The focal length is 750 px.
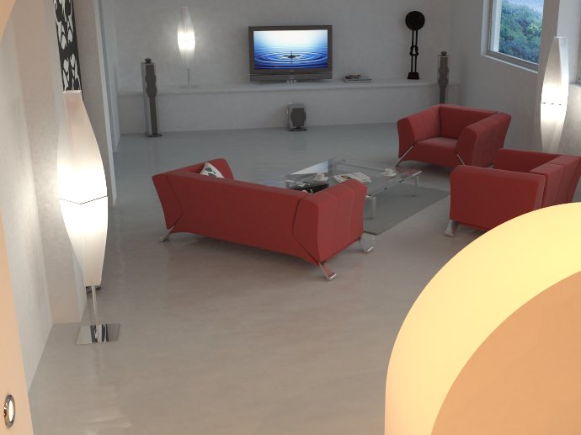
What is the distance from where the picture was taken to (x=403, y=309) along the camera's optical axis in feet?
19.1

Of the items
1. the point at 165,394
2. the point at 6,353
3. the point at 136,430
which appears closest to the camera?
the point at 6,353

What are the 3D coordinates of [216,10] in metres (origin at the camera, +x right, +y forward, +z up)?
(-1.18, 11.98, 3.32)

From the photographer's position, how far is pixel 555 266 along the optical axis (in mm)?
2347

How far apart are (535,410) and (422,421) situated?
37 cm

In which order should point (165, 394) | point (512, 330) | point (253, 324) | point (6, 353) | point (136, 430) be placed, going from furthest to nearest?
1. point (253, 324)
2. point (165, 394)
3. point (136, 430)
4. point (6, 353)
5. point (512, 330)

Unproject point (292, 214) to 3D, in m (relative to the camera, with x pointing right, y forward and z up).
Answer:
(0.02, 6.27, 0.03)

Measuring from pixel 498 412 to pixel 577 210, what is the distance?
31.5 inches

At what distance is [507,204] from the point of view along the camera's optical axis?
686 centimetres

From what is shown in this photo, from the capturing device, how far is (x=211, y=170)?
7150 mm

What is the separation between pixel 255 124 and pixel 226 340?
7045 millimetres

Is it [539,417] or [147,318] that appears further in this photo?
[147,318]

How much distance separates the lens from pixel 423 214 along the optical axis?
26.0 feet

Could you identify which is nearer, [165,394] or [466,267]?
[466,267]

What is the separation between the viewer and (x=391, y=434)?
2843 millimetres

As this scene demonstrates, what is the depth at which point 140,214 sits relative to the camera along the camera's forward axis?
26.6ft

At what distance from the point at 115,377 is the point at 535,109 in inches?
249

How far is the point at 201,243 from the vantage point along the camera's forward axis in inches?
285

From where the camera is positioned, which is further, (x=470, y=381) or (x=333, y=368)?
(x=333, y=368)

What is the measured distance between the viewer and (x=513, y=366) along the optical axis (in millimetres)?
2348

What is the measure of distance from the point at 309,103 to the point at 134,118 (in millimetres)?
2767

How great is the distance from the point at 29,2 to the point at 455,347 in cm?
387

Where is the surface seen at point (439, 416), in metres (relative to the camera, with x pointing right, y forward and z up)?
(0.48, 2.37, -0.63)
